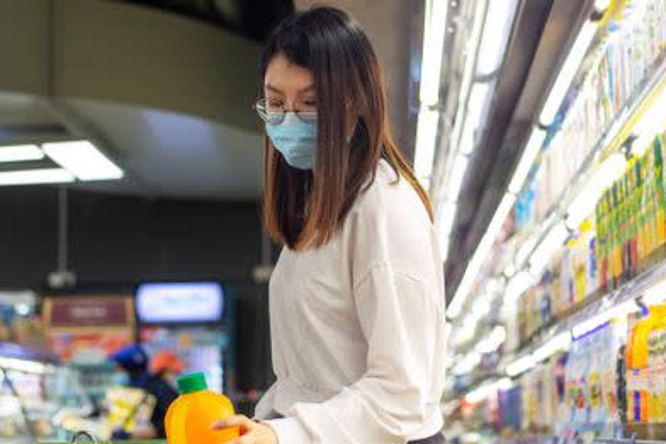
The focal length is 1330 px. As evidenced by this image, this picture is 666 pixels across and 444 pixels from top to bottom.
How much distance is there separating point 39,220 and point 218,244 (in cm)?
190

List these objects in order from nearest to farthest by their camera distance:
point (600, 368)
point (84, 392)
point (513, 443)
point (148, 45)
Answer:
point (600, 368) < point (513, 443) < point (148, 45) < point (84, 392)

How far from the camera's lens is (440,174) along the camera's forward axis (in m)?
5.48

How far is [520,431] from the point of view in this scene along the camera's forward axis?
19.5ft

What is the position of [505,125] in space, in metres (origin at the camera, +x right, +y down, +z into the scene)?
(0.68, -0.38, 5.25)

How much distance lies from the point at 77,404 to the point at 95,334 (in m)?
1.07

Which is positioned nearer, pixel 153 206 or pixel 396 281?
pixel 396 281

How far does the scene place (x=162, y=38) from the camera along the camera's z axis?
392 inches

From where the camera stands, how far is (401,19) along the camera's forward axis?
17.5ft

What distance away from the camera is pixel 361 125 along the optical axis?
1963 mm

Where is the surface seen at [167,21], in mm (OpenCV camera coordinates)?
(-1252, -1515, 10015)

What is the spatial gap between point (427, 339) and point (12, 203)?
12.8m

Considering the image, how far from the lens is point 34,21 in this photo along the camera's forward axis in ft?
31.3

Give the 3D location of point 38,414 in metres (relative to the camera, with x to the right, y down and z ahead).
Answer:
(-2.19, 1.43, 9.86)

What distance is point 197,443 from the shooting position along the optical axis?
5.53 feet

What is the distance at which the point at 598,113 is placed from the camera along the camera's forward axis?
12.2ft

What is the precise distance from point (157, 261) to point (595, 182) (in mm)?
10742

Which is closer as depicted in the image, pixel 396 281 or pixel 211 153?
pixel 396 281

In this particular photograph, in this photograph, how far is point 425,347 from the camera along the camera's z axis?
1.81 meters

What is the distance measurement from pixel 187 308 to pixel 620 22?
10.6 m

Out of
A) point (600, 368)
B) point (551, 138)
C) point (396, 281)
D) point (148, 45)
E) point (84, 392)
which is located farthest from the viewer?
point (84, 392)

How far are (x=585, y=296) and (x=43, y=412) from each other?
270 inches
